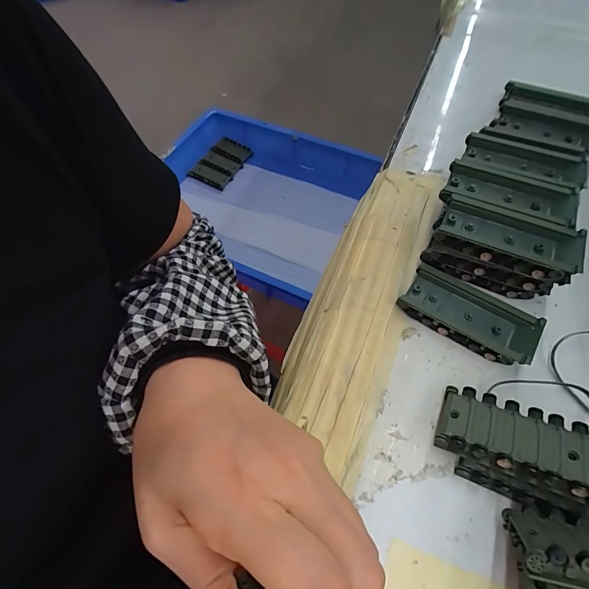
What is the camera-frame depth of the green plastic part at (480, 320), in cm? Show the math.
Opposite edges: (407, 289), (536, 348)
Physical span across the line of sight: about 11.0 cm
Apparent span = sqrt((536 - 407)^2 + (348 - 289)^2) = 142 px
Focal length: about 360 px
Distance = focal length * physical span / apparent span = 360 * 11.0 / 142 = 27.9 cm
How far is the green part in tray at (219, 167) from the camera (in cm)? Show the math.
Opposite edges: (239, 142), (204, 183)
Physical span across the line of sight: about 11.9 cm
Apparent span = sqrt((239 - 204)^2 + (183 - 142)^2) = 54 px
Distance = focal length * physical span / apparent span = 360 * 11.9 / 54 = 79.3 cm
